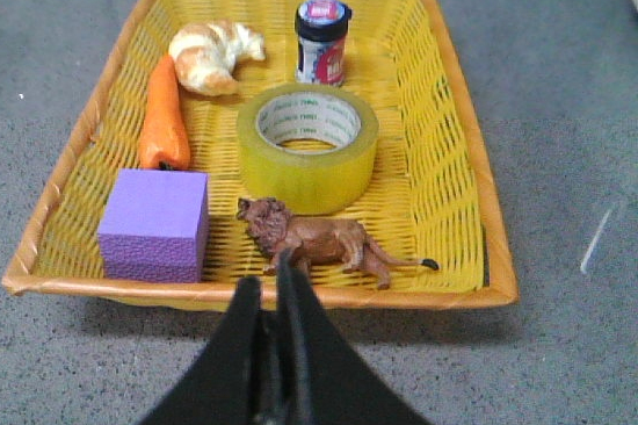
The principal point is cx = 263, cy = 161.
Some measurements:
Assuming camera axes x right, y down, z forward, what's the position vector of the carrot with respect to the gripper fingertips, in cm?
(-8.1, -4.6, 32.8)
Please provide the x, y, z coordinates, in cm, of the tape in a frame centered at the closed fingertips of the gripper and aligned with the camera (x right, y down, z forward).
(3.6, -1.8, 29.2)
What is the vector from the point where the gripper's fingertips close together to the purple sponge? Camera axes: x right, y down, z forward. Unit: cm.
(-6.9, 0.6, 23.0)
